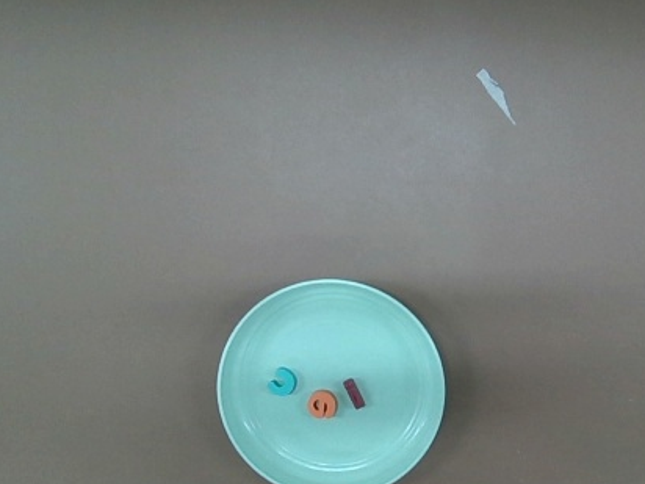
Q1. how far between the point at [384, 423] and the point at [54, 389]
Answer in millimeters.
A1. 304mm

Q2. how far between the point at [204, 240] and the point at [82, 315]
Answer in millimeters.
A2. 132mm

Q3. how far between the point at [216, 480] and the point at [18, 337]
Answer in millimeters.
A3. 221mm

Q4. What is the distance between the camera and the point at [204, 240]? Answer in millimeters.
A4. 553mm

